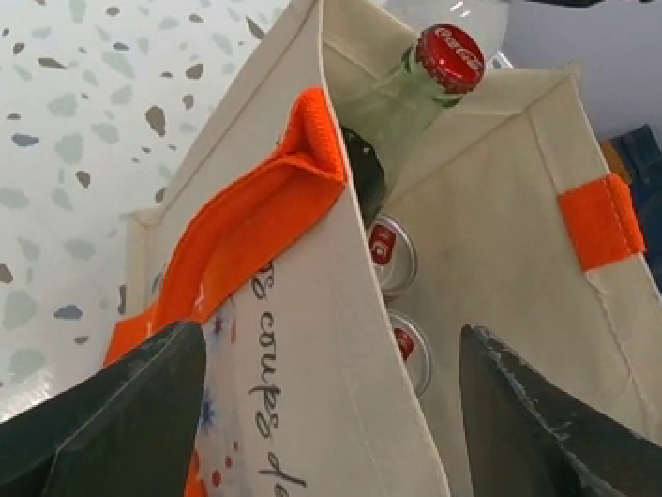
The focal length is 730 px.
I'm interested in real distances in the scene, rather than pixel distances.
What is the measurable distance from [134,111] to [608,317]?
353mm

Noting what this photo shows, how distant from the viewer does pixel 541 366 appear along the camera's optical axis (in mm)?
366

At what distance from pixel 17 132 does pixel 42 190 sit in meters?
0.043

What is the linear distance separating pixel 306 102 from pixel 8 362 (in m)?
0.263

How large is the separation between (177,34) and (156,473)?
1.653 ft

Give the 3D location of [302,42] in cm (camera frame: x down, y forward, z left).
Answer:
(-7.9, 27.8, 1.1)

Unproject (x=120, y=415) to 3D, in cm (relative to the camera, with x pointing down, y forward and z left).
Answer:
(2.2, 9.9, 2.8)

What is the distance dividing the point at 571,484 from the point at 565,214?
281 mm

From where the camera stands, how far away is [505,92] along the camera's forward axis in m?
0.329

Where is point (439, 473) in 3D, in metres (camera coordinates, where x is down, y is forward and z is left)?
(0.068, 0.221, -0.033)

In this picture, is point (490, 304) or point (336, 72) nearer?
point (336, 72)

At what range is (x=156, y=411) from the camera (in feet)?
0.381

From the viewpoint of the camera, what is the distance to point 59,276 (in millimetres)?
451

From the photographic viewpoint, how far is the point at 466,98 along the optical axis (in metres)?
0.325

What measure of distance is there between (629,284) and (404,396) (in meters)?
0.146

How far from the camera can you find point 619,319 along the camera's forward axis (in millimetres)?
324

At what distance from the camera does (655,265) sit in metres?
0.702

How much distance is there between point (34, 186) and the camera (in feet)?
1.529

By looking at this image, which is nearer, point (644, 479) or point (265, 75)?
point (644, 479)

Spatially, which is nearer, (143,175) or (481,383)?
(481,383)

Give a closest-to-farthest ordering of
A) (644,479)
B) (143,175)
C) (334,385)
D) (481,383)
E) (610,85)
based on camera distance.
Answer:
(644,479)
(481,383)
(334,385)
(143,175)
(610,85)

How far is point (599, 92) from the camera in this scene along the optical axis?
2.567ft

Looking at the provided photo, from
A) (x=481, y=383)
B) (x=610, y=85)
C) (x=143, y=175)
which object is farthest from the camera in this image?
(x=610, y=85)
